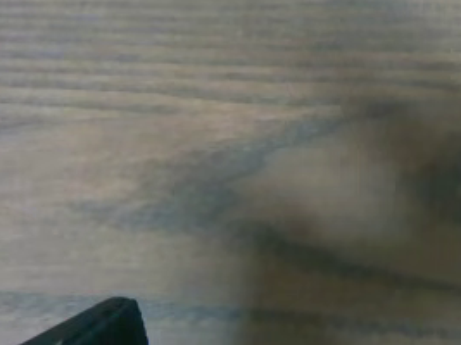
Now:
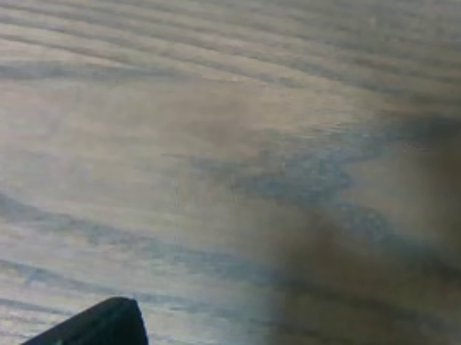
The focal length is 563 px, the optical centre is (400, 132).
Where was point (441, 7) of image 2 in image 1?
[306, 9]
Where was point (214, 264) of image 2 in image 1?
hidden
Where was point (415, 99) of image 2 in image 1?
[292, 104]
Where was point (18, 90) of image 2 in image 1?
out of view
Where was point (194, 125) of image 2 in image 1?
[68, 169]
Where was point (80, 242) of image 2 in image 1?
out of view
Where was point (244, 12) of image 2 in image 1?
[106, 46]
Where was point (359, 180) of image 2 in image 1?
[247, 194]
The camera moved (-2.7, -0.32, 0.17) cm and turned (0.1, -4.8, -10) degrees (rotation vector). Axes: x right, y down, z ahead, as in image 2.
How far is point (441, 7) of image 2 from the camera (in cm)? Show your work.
In image 1: (306, 9)
Lens distortion: small
Corrected for the turn = (306, 9) rotated by (-0.1, 4.8, 10) degrees = (376, 1)
Shift in x = 376 - 441 = -65 px
Pixels from centre = 376 - 400 = -24 px
Depth = (focal length · move right - pixels from centre · move ahead) / shift = (563 · (-2.7) - (-24) · 0.17) / (-65) = (-1520.1 - (-4.08)) / (-65) = -1516.02 / (-65) = 23.3 cm
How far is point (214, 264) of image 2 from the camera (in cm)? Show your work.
In image 1: hidden, so can't triangulate
Estimated depth ≈ 19.8 cm
